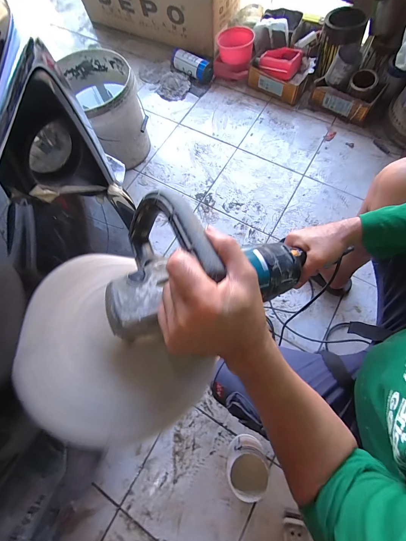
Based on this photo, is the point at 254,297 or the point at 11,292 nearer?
the point at 254,297

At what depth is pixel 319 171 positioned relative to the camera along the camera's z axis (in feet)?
3.169

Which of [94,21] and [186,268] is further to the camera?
[94,21]

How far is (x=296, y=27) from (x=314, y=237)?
1228 millimetres

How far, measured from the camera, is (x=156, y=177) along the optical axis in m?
1.034

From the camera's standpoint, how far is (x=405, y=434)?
0.811ft

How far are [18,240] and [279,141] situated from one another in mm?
994

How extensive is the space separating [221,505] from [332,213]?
93.4cm

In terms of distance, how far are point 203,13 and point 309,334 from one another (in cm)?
132.8

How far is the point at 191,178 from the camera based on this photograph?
101.5 cm

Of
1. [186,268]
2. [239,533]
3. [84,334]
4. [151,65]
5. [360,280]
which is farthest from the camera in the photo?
[151,65]

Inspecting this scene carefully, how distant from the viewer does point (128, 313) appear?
0.292 meters

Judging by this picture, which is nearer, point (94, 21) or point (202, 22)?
point (202, 22)

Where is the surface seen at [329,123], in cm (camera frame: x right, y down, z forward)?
(52.0, -61.1, 99.1)

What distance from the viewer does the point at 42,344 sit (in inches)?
12.14

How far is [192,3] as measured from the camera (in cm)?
96.7

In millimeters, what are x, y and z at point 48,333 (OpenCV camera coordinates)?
(-177, 70, 315)

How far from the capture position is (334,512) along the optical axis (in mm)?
267

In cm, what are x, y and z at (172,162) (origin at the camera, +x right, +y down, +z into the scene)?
(-12.5, -46.1, 105.5)

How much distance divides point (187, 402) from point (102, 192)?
0.443 m

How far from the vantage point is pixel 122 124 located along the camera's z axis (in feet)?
2.777

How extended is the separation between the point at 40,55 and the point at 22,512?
0.579m

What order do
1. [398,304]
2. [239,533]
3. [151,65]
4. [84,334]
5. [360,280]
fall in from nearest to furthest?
[84,334] < [398,304] < [239,533] < [360,280] < [151,65]
